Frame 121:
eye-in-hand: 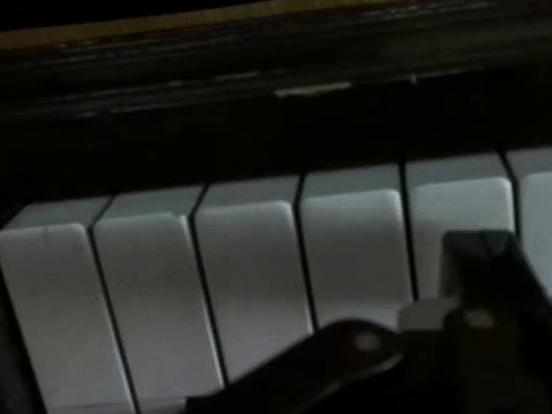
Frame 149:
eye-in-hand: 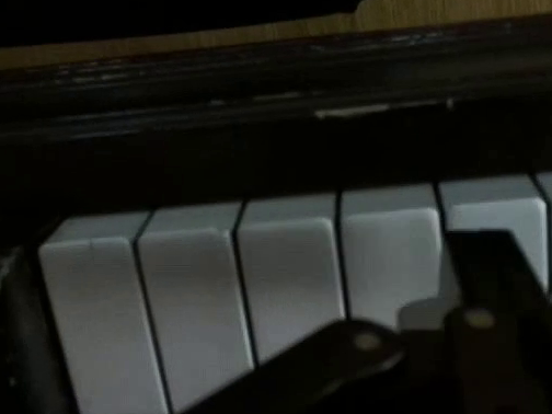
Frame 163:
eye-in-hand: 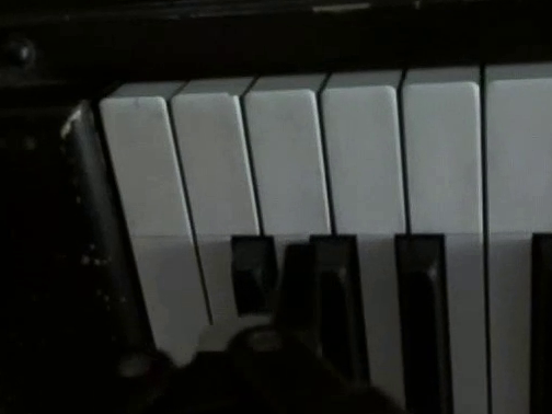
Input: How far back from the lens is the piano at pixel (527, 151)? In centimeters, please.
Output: 22.2
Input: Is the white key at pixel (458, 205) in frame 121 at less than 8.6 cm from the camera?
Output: no
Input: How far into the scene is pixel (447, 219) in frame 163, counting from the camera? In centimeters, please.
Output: 23.7
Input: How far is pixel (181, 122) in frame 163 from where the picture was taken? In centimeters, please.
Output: 24.3
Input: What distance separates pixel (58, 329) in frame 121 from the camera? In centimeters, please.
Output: 18.8
